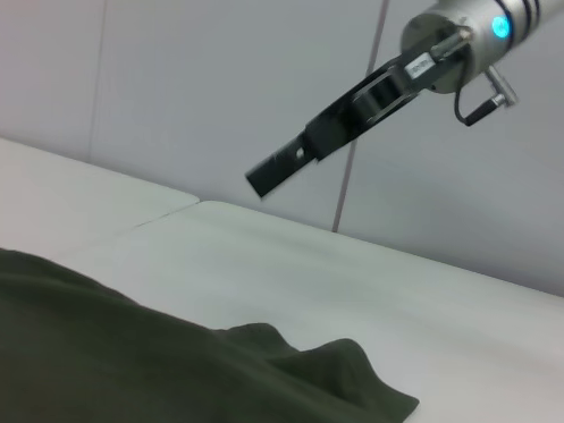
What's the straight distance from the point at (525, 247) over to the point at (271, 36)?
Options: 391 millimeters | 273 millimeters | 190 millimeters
391 millimeters
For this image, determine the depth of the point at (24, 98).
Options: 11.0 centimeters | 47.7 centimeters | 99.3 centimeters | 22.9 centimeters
99.3 centimeters
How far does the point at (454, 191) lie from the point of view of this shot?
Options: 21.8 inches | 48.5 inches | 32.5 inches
32.5 inches
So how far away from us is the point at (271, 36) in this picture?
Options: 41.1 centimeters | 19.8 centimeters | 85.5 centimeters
85.5 centimeters
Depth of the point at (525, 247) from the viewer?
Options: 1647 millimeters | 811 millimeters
811 millimeters
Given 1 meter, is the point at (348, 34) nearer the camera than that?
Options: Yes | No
Yes
